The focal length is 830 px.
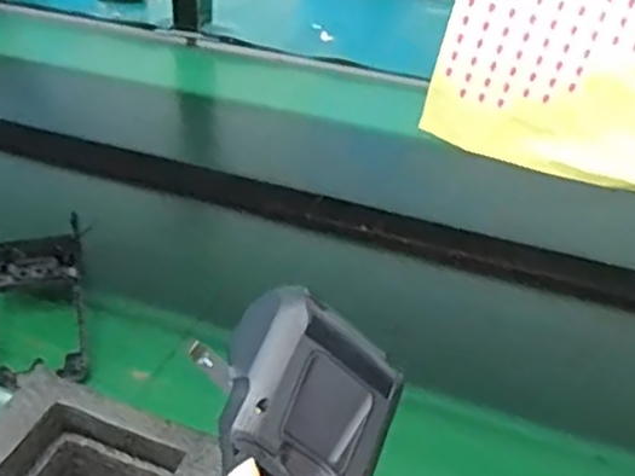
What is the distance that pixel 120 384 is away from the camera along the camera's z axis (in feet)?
1.916

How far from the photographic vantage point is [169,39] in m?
1.128

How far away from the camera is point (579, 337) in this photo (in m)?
0.664

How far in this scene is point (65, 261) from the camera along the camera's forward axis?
64.5 cm

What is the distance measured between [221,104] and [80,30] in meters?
0.229

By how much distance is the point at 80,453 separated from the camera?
0.465 meters

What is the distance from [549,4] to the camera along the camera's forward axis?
0.293 meters

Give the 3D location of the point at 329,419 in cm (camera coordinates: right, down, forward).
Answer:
(0.5, 7.7, 34.9)

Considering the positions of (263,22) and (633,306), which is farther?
(263,22)

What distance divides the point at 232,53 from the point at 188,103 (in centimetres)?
11.0

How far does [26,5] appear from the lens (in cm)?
117.6

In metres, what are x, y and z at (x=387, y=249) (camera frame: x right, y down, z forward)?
(0.063, 0.010, 0.747)

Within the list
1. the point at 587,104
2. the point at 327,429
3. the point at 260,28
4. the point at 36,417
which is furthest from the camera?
the point at 260,28

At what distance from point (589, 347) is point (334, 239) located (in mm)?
232

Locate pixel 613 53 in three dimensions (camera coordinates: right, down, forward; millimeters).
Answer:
(106, -66, 298)

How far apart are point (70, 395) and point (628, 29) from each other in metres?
0.332

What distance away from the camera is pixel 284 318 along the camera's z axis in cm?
35.1

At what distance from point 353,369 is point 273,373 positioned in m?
0.040

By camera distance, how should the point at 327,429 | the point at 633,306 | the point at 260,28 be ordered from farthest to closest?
the point at 260,28 > the point at 633,306 > the point at 327,429

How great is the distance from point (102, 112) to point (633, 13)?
1014 mm

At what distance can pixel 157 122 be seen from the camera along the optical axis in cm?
120.1

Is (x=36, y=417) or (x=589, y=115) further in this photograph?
(x=36, y=417)

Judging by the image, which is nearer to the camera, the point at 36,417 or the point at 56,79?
the point at 36,417
